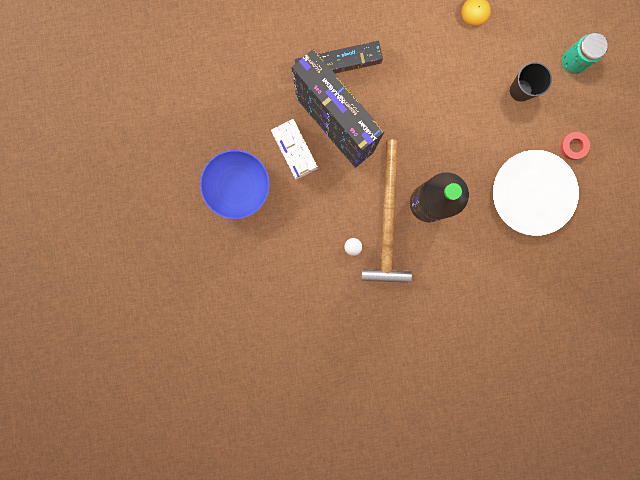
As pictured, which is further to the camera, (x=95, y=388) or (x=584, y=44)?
(x=95, y=388)

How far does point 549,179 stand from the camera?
65.94 inches

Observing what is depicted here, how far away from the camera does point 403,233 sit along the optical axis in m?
1.677

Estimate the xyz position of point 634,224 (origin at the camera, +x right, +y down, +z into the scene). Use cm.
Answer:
(71.3, -3.5, 167.7)

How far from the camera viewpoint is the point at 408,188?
167.9 cm

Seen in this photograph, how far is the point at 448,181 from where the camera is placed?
1.405 m

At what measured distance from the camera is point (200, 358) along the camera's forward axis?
1672mm

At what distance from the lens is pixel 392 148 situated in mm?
1655

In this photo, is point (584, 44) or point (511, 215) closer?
point (584, 44)

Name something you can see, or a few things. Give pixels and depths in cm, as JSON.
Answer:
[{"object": "jar", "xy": [585, 53], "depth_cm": 155.5}, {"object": "plate", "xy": [535, 192], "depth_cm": 167.4}]

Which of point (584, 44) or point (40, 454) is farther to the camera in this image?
point (40, 454)

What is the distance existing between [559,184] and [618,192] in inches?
5.41

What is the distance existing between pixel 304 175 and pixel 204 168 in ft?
0.736

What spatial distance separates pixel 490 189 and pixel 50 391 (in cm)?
109.6

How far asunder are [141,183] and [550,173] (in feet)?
3.044

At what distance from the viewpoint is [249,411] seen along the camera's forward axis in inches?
65.72

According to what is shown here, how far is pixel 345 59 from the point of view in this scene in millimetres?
1645

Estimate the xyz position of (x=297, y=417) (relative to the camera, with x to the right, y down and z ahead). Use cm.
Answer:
(-5.1, 40.1, 166.9)
